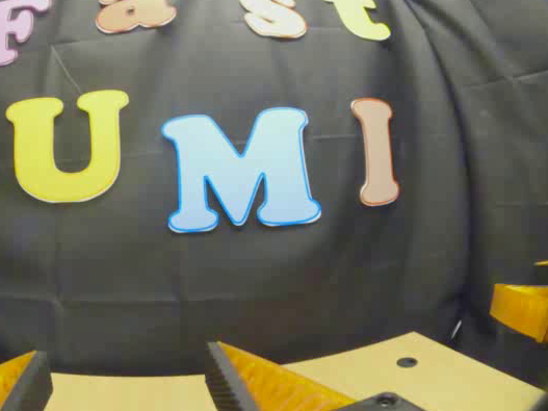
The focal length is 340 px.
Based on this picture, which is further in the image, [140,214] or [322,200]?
[322,200]

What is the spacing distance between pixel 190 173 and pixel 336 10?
2.989 ft

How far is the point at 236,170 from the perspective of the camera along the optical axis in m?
0.830

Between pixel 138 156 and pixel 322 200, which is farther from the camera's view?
pixel 322 200

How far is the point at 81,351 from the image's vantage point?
65.6 centimetres

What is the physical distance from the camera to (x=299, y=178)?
896 mm

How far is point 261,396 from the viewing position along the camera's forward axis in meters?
0.104

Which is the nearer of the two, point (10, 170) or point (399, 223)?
point (10, 170)

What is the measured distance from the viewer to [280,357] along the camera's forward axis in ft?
2.769

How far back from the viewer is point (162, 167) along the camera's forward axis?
76.1cm

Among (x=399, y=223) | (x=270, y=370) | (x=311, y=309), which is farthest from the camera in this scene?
(x=399, y=223)

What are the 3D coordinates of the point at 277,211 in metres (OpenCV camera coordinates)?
(0.009, 0.018, 0.865)

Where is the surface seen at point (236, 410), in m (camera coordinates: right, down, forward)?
(-0.003, 0.082, 0.099)

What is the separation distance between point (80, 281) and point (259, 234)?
465mm

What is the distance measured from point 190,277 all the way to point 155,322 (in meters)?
0.157

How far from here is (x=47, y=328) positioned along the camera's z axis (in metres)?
0.622

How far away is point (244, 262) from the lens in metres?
0.819

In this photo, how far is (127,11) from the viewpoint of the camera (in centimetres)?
76.7

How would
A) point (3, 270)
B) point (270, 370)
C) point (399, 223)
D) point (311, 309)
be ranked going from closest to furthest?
point (270, 370) → point (3, 270) → point (311, 309) → point (399, 223)

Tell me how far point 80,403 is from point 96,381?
9.5 centimetres

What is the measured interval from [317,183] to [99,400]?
791 mm

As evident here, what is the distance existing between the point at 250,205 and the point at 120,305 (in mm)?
430

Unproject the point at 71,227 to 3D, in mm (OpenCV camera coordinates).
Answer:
(-471, 64, 665)
